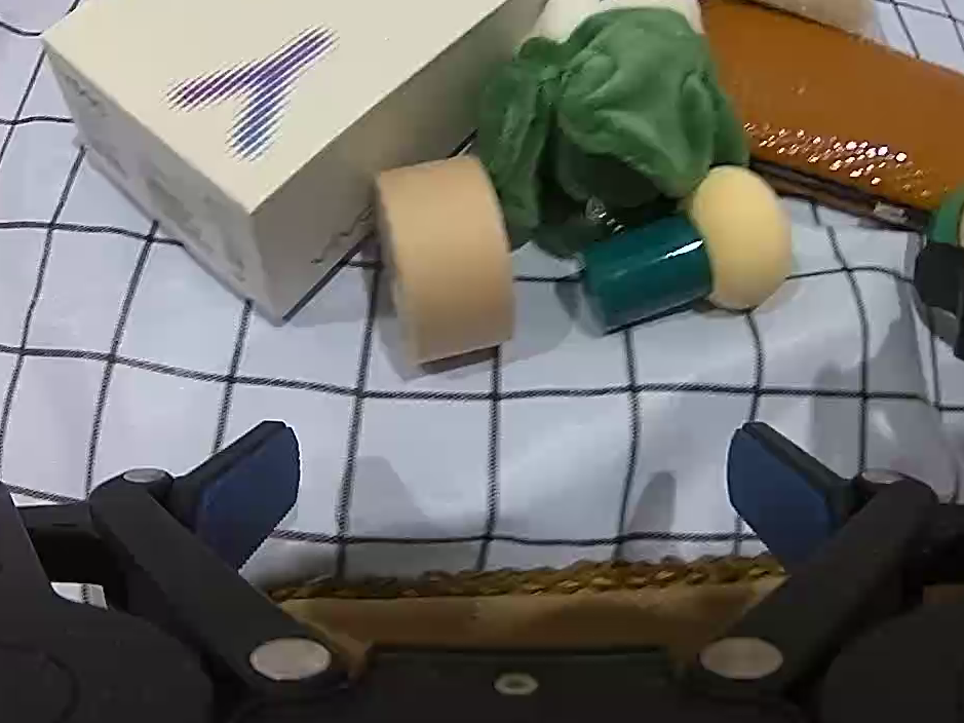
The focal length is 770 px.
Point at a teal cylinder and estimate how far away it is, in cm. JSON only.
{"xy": [642, 274], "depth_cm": 19.0}
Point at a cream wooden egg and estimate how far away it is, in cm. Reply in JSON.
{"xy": [744, 238], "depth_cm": 19.0}
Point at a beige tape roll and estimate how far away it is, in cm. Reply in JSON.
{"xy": [447, 264], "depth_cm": 16.6}
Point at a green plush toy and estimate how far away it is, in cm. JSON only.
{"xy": [611, 100], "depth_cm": 17.8}
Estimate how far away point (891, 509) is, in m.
0.08
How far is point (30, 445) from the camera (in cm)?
17.2
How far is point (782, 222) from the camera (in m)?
0.19
